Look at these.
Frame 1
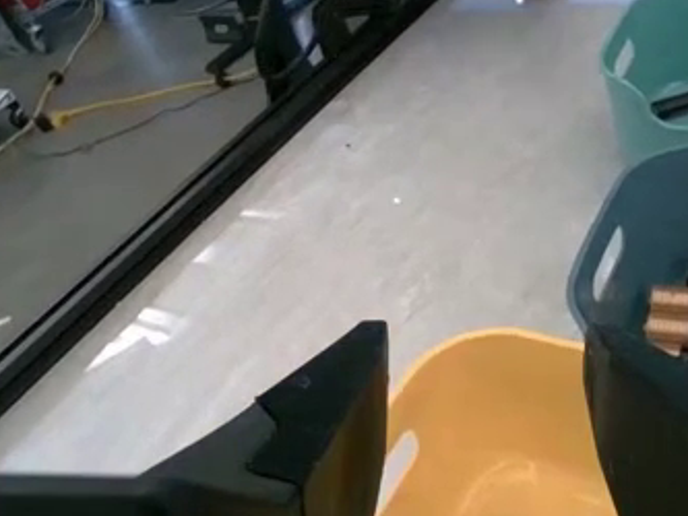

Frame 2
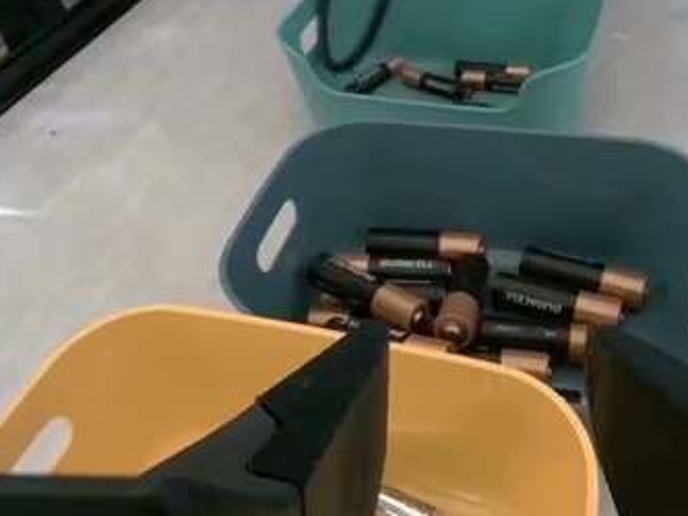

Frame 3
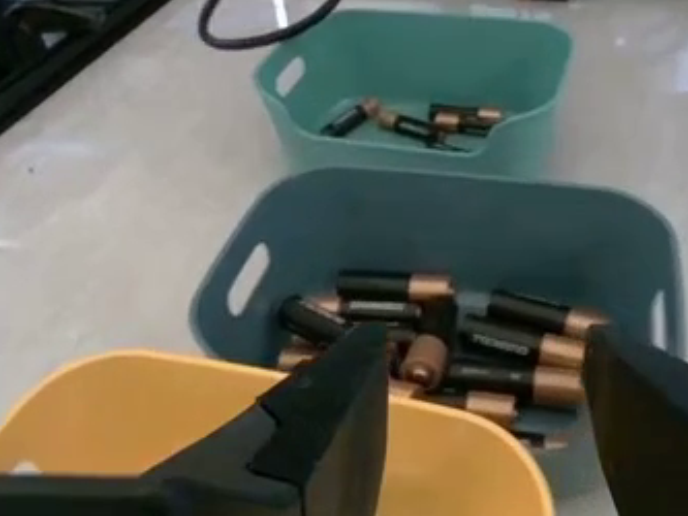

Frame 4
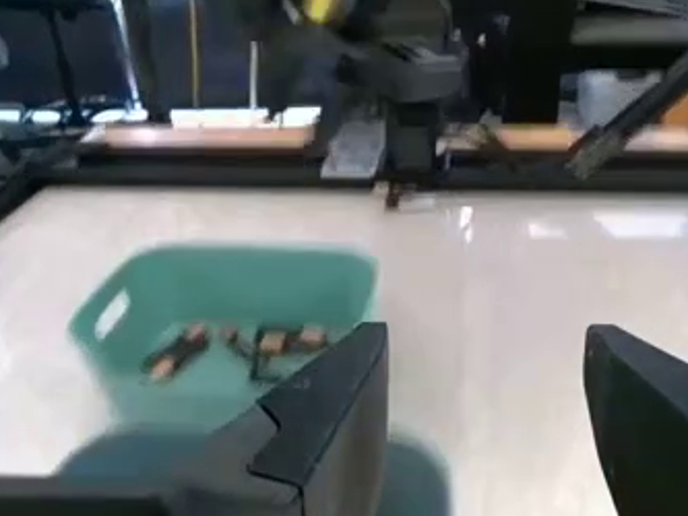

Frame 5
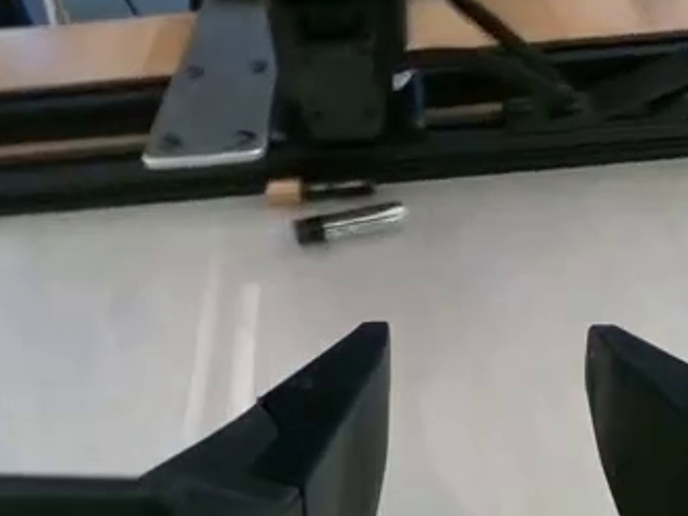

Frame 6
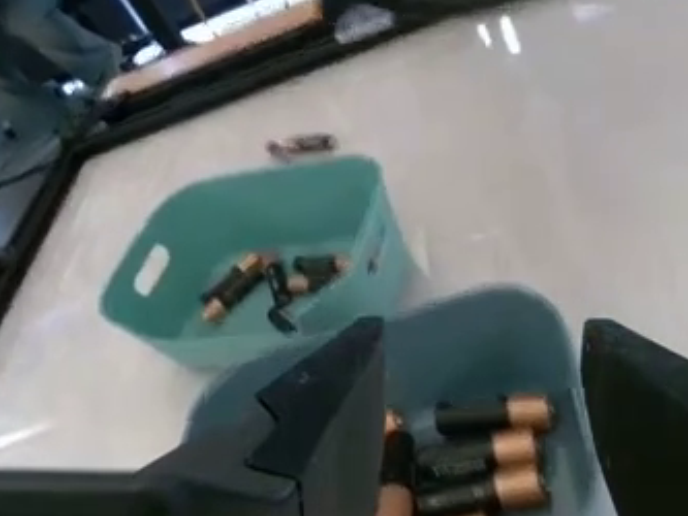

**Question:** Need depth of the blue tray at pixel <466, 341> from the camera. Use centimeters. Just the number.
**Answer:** 26.9

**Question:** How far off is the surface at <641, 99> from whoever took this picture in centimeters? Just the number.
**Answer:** 37.7

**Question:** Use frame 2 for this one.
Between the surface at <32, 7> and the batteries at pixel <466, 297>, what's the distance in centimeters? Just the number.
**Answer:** 46.6

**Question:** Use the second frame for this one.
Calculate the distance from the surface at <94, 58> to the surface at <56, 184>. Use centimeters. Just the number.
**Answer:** 14.3

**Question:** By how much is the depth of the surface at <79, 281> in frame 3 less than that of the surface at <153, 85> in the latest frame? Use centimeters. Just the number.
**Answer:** 34.7

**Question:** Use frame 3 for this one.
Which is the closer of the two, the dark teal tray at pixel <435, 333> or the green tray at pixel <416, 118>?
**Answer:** dark teal tray

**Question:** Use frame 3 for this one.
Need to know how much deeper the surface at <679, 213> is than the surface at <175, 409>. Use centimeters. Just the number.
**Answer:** 9.0

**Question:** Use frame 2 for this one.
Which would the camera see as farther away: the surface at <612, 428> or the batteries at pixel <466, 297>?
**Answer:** batteries at pixel <466, 297>

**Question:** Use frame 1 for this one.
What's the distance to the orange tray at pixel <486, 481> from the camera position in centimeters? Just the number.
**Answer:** 22.9

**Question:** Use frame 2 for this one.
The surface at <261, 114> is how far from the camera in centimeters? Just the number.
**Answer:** 39.9

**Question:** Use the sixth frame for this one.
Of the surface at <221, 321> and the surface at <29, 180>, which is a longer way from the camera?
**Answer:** surface at <29, 180>

